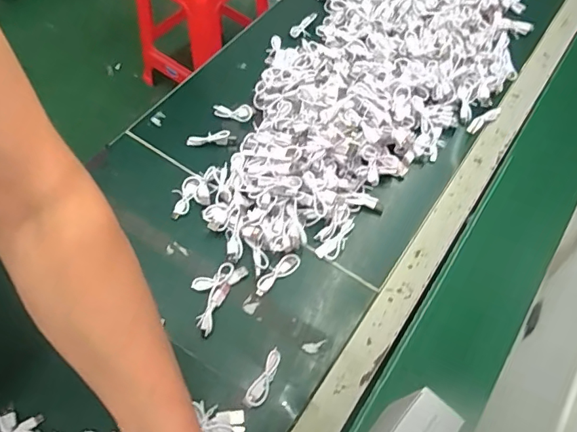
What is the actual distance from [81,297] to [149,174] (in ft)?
1.10

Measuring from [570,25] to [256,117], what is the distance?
585mm

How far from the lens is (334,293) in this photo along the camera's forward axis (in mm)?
548

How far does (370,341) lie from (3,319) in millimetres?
394

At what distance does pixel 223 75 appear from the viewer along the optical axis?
0.72m

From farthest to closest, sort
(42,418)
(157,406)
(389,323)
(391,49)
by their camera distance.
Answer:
(391,49), (389,323), (42,418), (157,406)

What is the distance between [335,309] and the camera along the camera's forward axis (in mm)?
537

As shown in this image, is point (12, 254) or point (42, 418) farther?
point (42, 418)

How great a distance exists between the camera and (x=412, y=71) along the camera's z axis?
67.5cm

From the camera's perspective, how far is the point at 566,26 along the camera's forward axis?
812 mm

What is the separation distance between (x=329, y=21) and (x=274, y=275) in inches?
17.88

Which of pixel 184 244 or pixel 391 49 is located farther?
pixel 391 49

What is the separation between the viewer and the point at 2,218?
0.30 metres

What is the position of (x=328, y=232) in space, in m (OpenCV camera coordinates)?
(0.048, 0.020, 0.580)

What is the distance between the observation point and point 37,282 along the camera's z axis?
0.32 meters

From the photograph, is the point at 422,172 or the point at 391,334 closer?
the point at 391,334

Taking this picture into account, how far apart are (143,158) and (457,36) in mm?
504

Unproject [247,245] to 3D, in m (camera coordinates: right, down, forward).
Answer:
(-0.048, 0.034, 0.562)

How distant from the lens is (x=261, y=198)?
573 mm

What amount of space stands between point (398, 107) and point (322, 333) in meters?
0.32

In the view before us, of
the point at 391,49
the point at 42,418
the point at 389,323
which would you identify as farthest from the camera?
the point at 391,49

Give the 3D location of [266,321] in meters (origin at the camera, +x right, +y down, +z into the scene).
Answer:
(-0.024, 0.116, 0.527)

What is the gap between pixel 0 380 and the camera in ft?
1.58
